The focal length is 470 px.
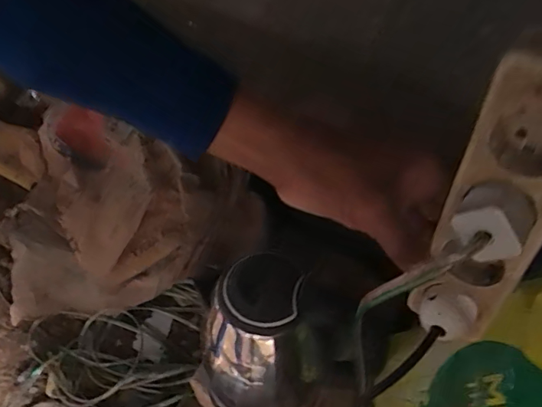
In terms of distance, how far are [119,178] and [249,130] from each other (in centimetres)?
81.3

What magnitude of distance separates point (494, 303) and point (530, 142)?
112mm

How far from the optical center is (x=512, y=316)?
0.49 m

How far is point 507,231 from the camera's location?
23.4 centimetres

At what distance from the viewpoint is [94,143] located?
108.4 cm

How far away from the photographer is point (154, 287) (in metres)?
0.98

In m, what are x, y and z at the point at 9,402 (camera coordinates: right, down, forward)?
(-0.520, 0.394, 0.922)

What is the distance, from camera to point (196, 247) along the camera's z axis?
0.96 metres

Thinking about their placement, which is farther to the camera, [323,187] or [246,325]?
[246,325]

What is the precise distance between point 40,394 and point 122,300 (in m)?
0.23

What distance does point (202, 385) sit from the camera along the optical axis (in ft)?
2.03

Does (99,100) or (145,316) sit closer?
(99,100)

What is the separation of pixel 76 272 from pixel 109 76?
0.85 m

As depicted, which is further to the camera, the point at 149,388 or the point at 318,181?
the point at 149,388

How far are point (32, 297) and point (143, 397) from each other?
0.37m

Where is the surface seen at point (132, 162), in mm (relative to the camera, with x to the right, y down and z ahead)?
(-303, -90, 1015)

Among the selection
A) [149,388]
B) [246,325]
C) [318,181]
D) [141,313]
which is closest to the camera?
[318,181]

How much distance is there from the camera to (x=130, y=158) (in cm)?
101.8

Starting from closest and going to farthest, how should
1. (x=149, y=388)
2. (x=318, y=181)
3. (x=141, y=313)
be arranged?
(x=318, y=181) < (x=149, y=388) < (x=141, y=313)

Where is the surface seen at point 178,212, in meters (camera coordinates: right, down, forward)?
(-0.189, 0.019, 0.952)

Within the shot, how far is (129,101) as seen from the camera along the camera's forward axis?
0.994ft

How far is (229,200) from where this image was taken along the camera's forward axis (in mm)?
988

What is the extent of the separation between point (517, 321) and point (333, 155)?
329 mm
